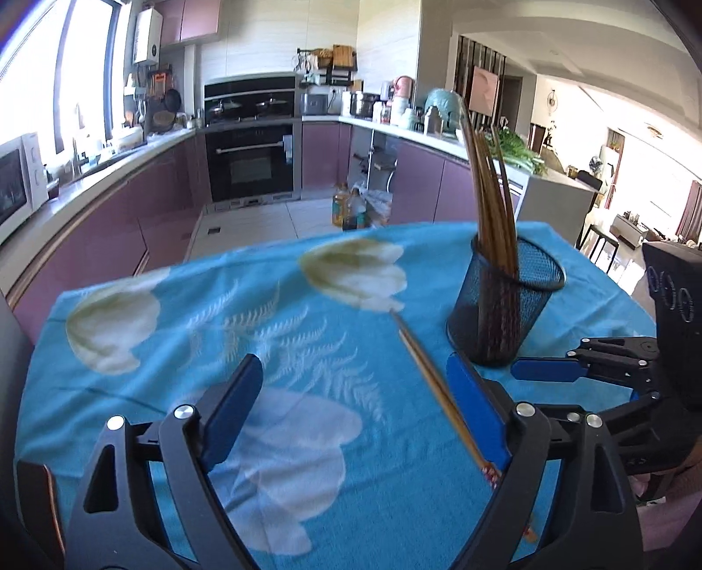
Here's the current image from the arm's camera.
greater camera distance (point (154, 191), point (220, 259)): Point (154, 191)
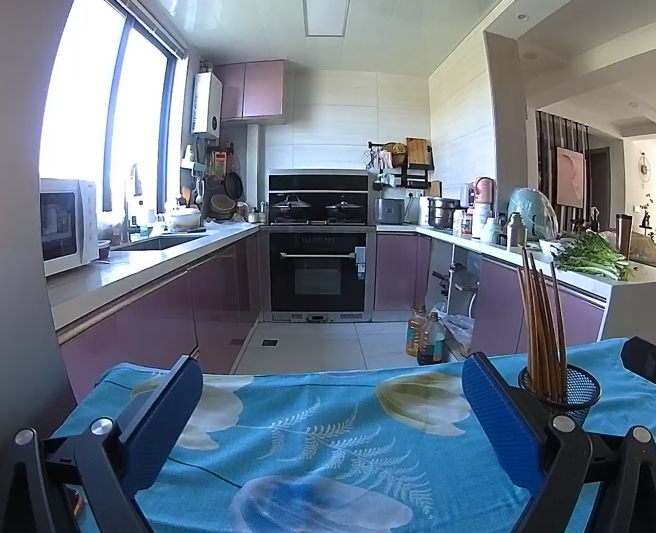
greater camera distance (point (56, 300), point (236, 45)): Point (236, 45)
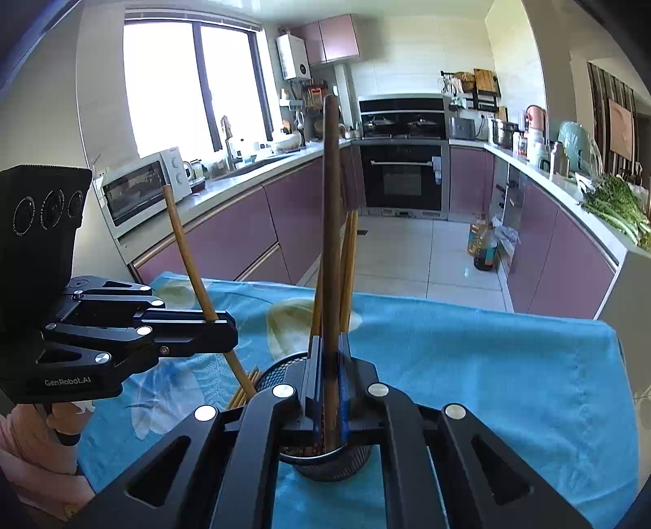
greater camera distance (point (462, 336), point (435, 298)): Point (435, 298)
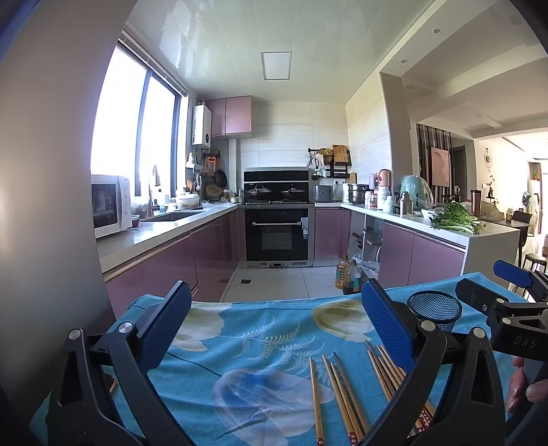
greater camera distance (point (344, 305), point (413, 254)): Point (413, 254)
